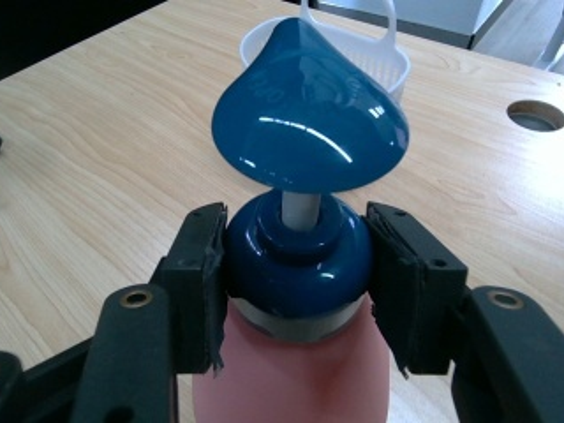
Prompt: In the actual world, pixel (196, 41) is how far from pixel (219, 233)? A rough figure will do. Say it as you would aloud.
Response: Fifty centimetres.

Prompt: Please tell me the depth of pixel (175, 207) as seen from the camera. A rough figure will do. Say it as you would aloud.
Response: Thirty-two centimetres.

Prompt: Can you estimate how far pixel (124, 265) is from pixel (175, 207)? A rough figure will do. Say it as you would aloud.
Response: Six centimetres.

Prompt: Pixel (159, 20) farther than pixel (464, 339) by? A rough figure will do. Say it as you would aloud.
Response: Forty-nine centimetres.

